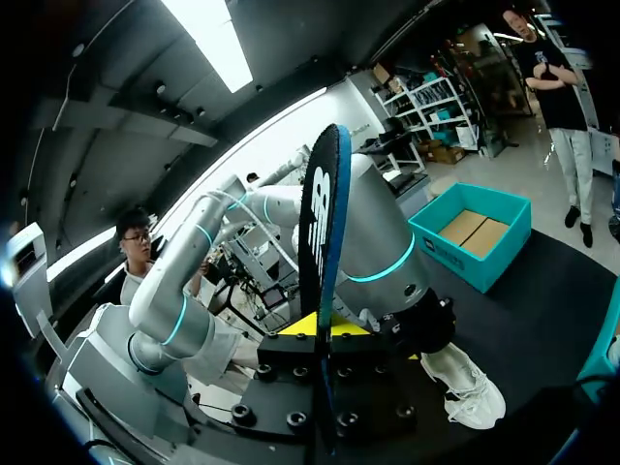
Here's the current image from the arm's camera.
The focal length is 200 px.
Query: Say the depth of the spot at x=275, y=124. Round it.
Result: 408cm
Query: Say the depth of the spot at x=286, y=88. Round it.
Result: 380cm
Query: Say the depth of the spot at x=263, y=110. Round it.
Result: 392cm
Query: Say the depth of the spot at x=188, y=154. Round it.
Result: 386cm
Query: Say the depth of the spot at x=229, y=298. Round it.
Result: 174cm
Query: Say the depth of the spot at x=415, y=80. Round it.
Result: 253cm
